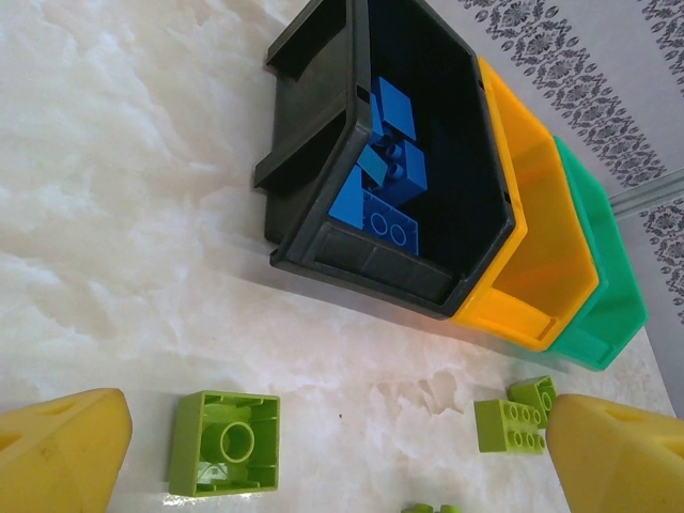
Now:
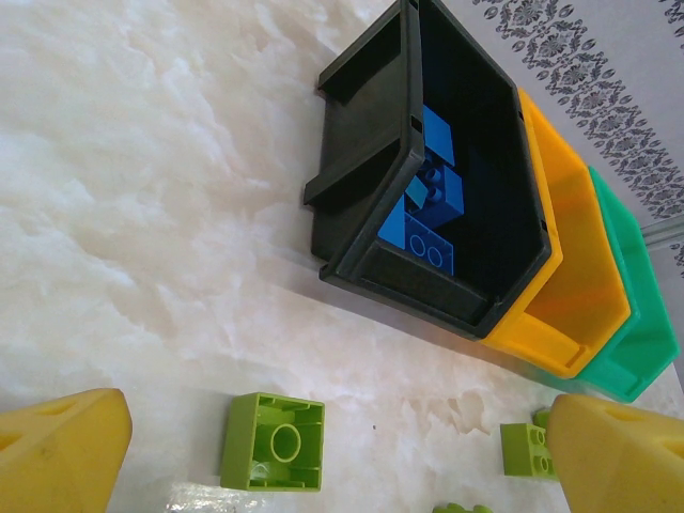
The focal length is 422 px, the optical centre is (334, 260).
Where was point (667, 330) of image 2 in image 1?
[635, 297]
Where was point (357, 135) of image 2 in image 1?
[307, 110]
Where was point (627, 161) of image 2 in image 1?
[595, 131]
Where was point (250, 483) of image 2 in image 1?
[197, 488]
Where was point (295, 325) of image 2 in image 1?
[249, 315]
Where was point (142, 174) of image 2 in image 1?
[66, 162]
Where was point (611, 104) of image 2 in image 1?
[577, 73]
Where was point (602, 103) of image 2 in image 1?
[568, 72]
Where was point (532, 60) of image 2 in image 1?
[496, 30]
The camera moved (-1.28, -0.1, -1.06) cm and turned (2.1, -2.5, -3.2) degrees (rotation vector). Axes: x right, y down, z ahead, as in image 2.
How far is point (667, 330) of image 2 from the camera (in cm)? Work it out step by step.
In image 1: (635, 297)
Lens distortion: small
Without the rotation = (635, 297) rotated by (-2.1, 2.5, 3.2) degrees = (662, 332)
Disparity in x = 662 − 667 = -5 px, too small to triangulate
Estimated depth ≈ 37.4 cm
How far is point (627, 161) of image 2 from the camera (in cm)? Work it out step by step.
In image 1: (595, 131)
Lens distortion: small
Without the rotation = (595, 131) rotated by (-2.1, 2.5, 3.2) degrees = (625, 160)
Disparity in x = 625 − 627 = -2 px, too small to triangulate
Estimated depth ≈ 66.3 cm
